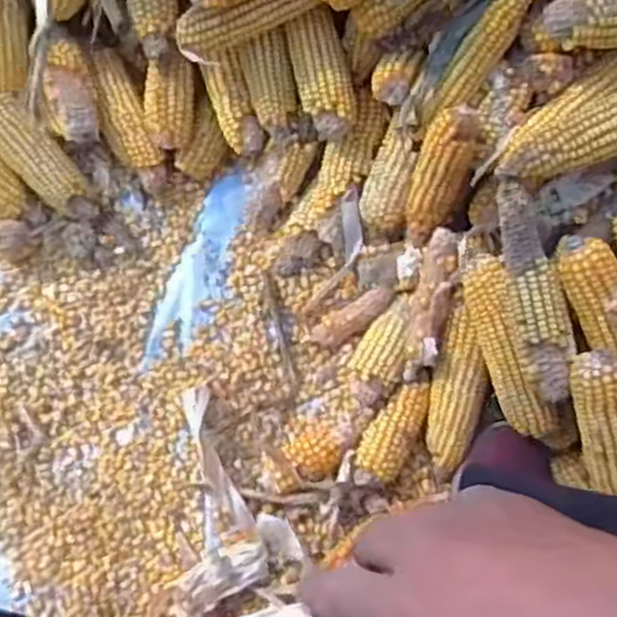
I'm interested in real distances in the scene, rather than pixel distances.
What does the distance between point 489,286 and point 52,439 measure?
456mm

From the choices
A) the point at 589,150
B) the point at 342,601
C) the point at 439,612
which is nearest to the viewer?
the point at 439,612

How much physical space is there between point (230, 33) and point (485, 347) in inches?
14.57

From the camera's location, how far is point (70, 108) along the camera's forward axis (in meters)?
0.813

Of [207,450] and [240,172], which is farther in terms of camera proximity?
[240,172]

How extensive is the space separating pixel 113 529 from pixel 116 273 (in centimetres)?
25.6

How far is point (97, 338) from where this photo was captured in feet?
2.791

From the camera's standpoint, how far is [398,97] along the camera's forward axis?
724 mm

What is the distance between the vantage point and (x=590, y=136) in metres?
0.629

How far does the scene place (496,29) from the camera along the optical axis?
26.03 inches

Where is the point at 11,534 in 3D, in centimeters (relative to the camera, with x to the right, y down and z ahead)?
(-28.6, 21.6, 81.6)

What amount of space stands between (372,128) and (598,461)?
374 millimetres

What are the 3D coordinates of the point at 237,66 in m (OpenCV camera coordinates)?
(-0.070, -0.240, 0.797)

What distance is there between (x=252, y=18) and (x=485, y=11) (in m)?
0.209

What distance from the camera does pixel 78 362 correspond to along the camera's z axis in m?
0.848

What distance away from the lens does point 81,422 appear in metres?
0.841

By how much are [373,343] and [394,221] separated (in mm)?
123

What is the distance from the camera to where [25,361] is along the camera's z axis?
85.0 cm

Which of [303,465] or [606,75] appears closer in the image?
[606,75]

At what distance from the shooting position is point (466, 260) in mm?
728

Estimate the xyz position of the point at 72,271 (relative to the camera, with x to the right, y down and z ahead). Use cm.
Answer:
(-24.4, -4.0, 86.0)

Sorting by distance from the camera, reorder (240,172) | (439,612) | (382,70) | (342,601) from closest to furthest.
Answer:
(439,612)
(342,601)
(382,70)
(240,172)

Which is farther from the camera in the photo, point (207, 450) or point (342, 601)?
point (207, 450)
